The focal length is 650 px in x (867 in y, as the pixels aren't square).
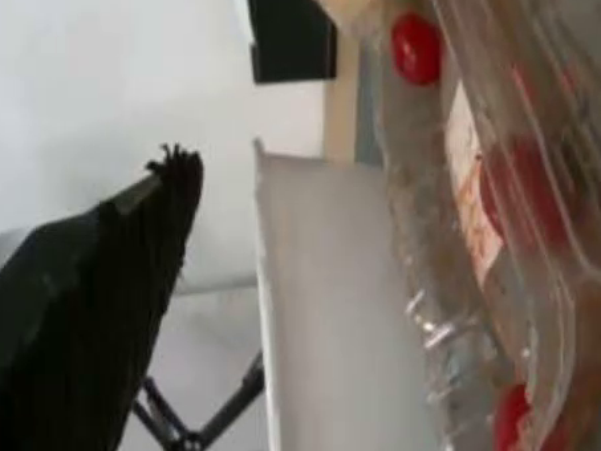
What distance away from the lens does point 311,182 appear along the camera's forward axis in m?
0.355

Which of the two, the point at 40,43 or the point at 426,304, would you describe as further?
the point at 40,43

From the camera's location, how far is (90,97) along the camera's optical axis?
2.902 ft

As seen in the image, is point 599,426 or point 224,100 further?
point 224,100

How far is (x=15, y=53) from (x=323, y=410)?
0.676 m

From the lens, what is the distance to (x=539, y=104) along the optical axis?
183 millimetres

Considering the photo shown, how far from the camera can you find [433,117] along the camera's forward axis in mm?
289

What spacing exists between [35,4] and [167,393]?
0.586m

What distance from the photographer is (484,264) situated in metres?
0.227

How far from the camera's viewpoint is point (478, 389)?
222mm

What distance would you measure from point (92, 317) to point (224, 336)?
1059 millimetres

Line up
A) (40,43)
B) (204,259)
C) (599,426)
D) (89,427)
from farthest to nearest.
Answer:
(204,259)
(40,43)
(599,426)
(89,427)

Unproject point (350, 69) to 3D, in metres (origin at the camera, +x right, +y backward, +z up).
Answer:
(0.051, -0.645, 0.118)

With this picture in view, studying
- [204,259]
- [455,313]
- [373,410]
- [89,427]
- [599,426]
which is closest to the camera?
[89,427]

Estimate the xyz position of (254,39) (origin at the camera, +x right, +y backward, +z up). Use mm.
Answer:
(-46, -686, 147)

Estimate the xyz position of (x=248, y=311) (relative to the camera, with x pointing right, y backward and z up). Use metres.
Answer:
(-0.080, -1.117, -0.104)

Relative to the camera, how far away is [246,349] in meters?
1.169

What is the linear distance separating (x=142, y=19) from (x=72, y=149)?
0.626 feet

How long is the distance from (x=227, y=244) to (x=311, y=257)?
754mm

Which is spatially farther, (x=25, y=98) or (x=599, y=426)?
(x=25, y=98)

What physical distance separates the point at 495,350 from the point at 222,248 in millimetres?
872

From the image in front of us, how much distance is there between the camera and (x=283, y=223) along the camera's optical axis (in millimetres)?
332

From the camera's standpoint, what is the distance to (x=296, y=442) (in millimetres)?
298
